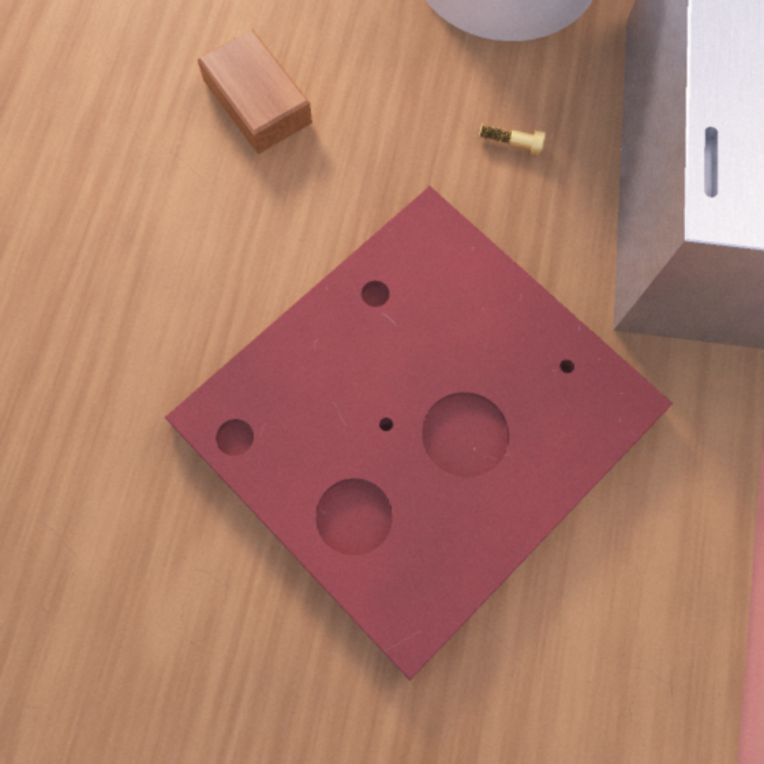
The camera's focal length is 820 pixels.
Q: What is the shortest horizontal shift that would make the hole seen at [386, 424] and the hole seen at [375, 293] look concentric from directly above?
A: around 49 millimeters
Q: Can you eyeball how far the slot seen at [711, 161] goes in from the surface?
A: around 5 millimeters
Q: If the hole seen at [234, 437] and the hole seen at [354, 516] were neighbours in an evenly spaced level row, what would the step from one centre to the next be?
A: around 49 millimeters
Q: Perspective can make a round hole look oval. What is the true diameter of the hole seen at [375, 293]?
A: around 10 millimeters
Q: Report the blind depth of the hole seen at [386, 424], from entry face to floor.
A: around 9 millimeters
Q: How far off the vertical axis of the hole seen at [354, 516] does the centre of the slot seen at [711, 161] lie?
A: around 144 millimeters
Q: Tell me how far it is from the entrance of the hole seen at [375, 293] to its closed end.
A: around 5 millimeters
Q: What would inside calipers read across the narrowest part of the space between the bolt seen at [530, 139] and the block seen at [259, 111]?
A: around 67 millimeters
